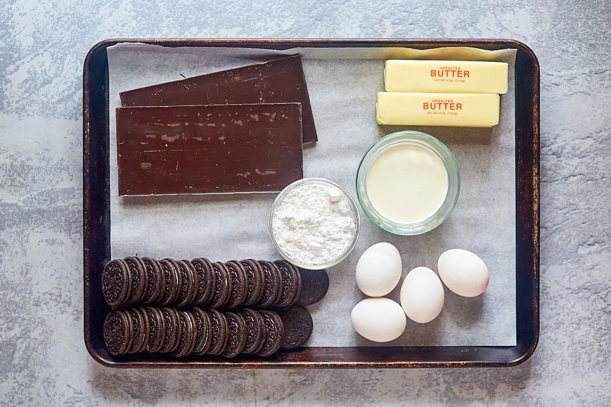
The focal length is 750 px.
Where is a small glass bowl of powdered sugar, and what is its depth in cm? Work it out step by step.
Pixel: (314, 223)
Endpoints: (296, 182), (332, 265)
Span in pixels = √((332 − 296)² + (265 − 182)²) = 90 px
True span ≈ 8.8 cm
Distance = focal length × true span ÷ span in pixels = 750 × 8.8 ÷ 90 = 73.3 cm
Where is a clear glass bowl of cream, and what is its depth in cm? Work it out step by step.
Pixel: (407, 182)
Endpoints: (378, 225), (438, 140)
Span in pixels = √((438 − 378)² + (225 − 140)²) = 104 px
True span ≈ 10.3 cm
Distance = focal length × true span ÷ span in pixels = 750 × 10.3 ÷ 104 = 74.3 cm
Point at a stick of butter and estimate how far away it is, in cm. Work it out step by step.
Pixel: (438, 109)
Endpoints: (376, 108), (498, 110)
Span in pixels = √((498 − 376)² + (110 − 108)²) = 122 px
True span ≈ 12.1 cm
Distance = focal length × true span ÷ span in pixels = 750 × 12.1 ÷ 122 = 74.4 cm
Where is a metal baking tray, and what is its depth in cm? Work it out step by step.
Pixel: (321, 355)
Endpoints: (83, 206), (538, 239)
Span in pixels = √((538 − 83)² + (239 − 206)²) = 456 px
True span ≈ 45.5 cm
Distance = focal length × true span ÷ span in pixels = 750 × 45.5 ÷ 456 = 74.8 cm
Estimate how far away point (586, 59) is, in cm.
77.9
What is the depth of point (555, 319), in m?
0.783
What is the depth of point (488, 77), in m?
0.744
